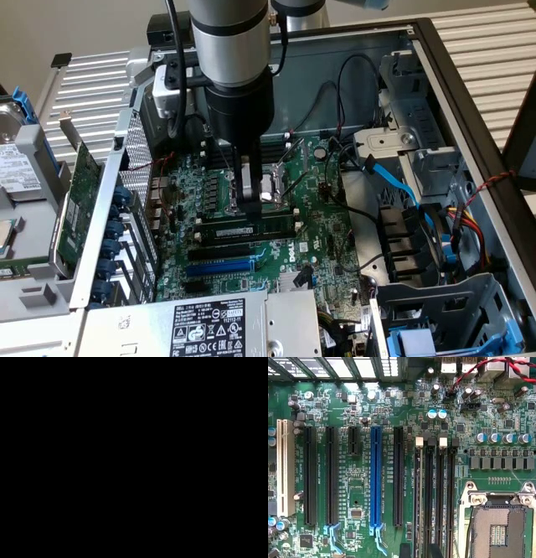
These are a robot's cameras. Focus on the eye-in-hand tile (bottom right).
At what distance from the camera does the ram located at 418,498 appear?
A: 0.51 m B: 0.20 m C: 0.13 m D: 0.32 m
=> B
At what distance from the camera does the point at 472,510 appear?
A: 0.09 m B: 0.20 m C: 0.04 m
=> B
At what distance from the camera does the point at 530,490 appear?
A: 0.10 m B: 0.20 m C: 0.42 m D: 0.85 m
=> B
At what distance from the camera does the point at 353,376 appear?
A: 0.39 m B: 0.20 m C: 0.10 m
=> B
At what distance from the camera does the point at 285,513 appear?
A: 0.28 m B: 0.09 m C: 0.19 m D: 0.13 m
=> C
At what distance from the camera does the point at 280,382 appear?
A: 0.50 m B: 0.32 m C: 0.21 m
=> C
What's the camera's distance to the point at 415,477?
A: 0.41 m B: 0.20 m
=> B
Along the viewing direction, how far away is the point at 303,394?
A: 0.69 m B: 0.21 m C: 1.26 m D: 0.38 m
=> B
